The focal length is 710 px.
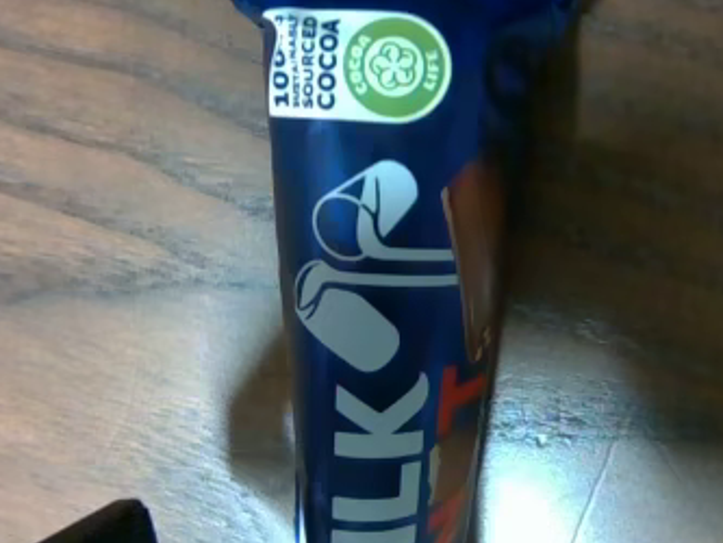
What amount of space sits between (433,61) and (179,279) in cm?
5.8

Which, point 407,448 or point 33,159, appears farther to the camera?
point 33,159

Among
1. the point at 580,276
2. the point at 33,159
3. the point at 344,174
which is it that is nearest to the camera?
the point at 344,174

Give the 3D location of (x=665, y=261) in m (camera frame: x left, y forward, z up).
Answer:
(-0.039, 0.086, 0.001)

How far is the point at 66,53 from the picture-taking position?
0.347 feet

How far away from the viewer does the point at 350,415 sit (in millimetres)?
72

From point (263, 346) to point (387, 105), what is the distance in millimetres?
51

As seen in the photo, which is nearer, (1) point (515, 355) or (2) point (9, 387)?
(1) point (515, 355)

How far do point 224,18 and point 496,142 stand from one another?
0.045 m

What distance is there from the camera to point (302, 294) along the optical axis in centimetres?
7.3

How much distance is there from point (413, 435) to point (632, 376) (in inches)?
1.40

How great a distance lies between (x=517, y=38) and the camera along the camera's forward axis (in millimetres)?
72

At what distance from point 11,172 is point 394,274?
2.82 inches

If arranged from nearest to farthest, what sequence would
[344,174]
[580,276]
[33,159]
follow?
[344,174], [580,276], [33,159]

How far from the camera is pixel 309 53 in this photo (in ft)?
0.225

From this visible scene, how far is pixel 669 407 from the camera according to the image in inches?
3.53

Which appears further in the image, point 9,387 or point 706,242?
point 9,387

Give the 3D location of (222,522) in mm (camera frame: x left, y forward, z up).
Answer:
(22, 118, -41)

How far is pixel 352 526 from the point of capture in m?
0.075

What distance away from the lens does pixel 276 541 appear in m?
0.116

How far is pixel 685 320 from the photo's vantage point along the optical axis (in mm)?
86

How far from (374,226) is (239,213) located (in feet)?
0.128

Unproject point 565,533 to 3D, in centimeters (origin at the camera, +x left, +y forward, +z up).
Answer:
(-3.0, 9.9, -3.8)
